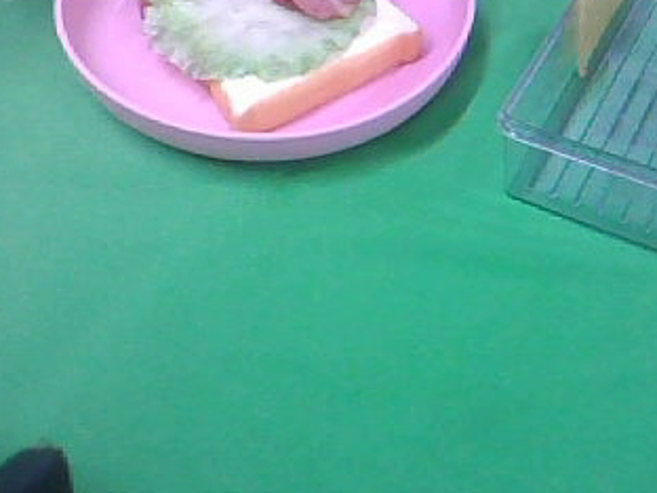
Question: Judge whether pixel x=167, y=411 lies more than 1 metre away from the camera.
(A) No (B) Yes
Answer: A

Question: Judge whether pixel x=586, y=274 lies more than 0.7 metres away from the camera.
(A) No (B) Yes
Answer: A

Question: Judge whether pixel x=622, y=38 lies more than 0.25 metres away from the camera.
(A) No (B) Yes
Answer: B

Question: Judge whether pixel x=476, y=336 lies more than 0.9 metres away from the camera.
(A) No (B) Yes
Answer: A

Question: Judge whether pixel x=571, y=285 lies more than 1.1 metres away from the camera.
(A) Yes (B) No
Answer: B

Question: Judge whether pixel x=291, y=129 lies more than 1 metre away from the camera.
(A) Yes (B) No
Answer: B

